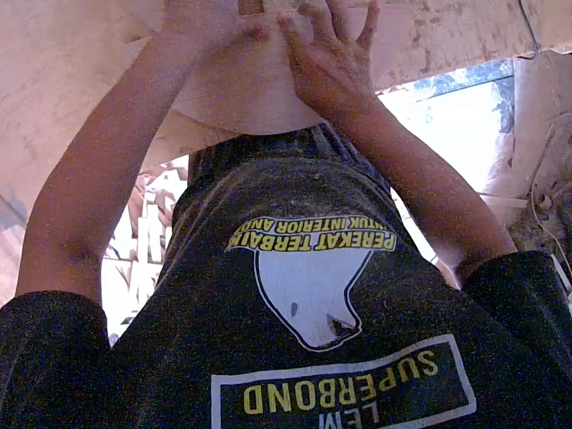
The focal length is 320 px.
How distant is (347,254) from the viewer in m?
0.23

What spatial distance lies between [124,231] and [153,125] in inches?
53.89

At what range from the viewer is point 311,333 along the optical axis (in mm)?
180

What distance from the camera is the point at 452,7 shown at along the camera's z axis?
357mm

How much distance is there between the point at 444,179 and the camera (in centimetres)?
32.0

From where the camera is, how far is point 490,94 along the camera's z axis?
48.95 inches

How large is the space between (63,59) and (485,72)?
157.5 cm

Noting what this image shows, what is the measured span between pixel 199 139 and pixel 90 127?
22.7 centimetres

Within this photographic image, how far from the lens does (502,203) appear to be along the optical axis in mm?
1553

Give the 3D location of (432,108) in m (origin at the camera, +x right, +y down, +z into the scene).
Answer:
(0.680, -0.467, 1.280)

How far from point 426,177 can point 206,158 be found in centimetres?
34.0

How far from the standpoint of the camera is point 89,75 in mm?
361

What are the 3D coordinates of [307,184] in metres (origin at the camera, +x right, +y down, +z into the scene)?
(0.019, -0.026, 0.279)

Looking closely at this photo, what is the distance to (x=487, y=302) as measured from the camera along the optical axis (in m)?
0.27

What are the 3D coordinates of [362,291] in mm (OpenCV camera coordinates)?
(55, 55, 217)

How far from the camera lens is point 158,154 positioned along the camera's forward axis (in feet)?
1.50
